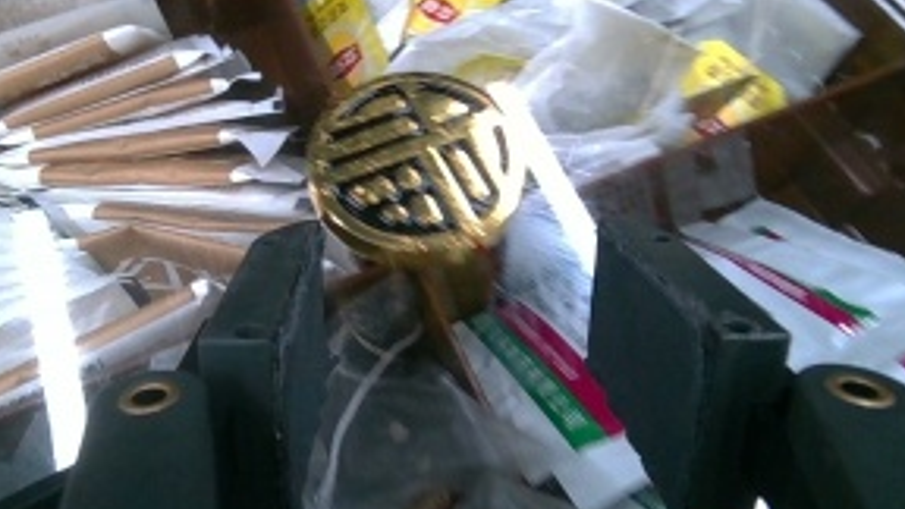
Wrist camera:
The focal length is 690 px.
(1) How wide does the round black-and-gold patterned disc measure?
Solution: 3.6 cm.
